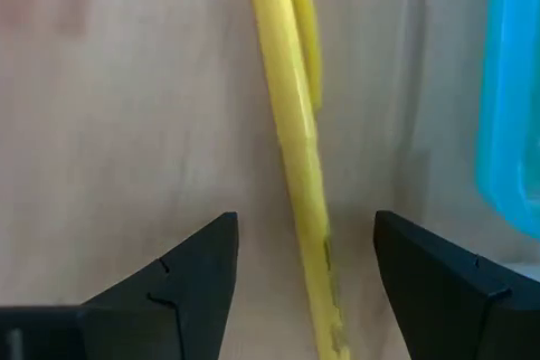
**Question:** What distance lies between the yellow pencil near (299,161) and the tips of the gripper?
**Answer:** 2.3 cm.

